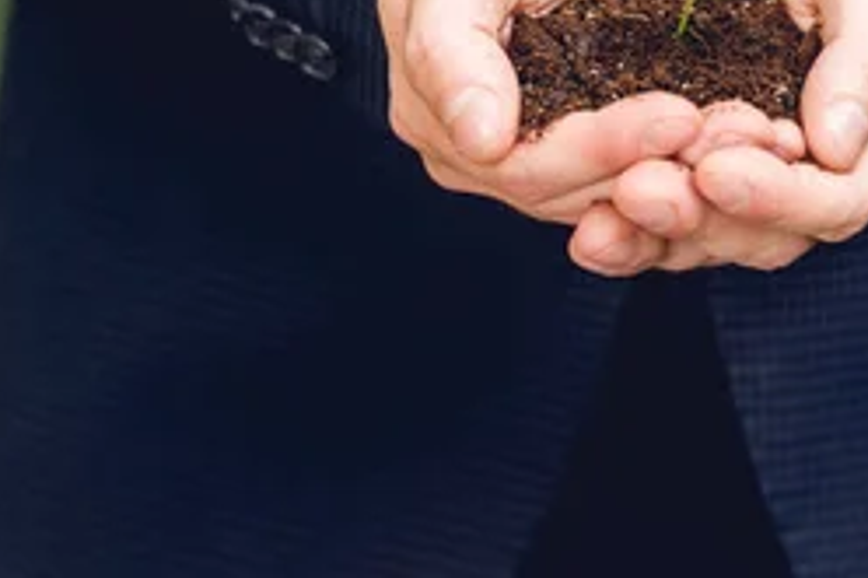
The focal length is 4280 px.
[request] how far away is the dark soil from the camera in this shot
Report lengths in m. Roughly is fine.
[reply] ~1.2 meters
